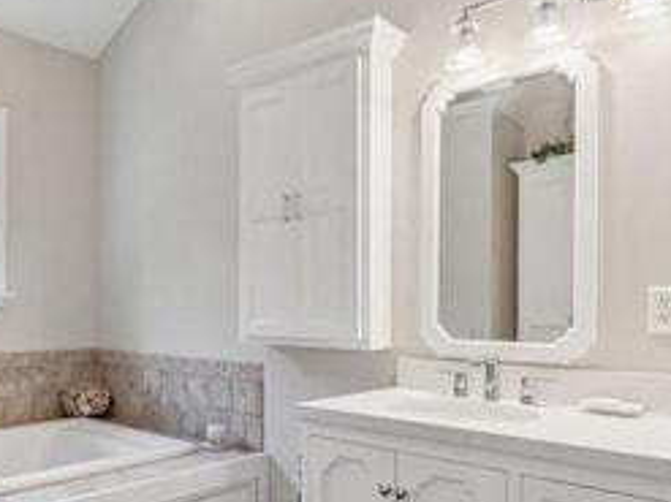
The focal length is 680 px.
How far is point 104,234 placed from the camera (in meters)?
3.54

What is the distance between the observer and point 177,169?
10.5 ft

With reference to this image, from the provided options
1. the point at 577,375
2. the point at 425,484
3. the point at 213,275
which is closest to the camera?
the point at 425,484

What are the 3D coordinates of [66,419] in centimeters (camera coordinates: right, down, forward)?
(-140, 87, 328)

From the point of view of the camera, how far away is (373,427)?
1.80 m

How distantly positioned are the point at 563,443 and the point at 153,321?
7.41ft

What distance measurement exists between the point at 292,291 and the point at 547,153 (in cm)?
97

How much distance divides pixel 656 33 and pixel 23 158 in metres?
2.73

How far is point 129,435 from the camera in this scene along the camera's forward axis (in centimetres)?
299

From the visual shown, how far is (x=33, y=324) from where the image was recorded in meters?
3.27

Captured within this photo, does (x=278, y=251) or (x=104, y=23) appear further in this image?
(x=104, y=23)

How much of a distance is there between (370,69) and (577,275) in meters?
0.95

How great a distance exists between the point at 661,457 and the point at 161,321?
2370mm

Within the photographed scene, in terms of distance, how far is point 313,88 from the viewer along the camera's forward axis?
2.48 meters

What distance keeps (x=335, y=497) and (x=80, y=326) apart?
2.11 m

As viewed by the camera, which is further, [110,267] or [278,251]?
[110,267]

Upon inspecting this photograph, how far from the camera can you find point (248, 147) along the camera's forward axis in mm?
2650

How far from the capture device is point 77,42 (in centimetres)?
349

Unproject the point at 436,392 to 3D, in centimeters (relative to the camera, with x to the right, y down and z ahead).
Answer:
(32, 48, 225)

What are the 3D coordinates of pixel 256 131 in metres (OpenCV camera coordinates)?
(-0.32, -0.44, 2.63)

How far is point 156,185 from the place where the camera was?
3.29 metres

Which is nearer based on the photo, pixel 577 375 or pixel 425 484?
pixel 425 484

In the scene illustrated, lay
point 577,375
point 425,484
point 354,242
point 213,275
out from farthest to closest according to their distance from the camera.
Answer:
point 213,275 > point 354,242 > point 577,375 > point 425,484
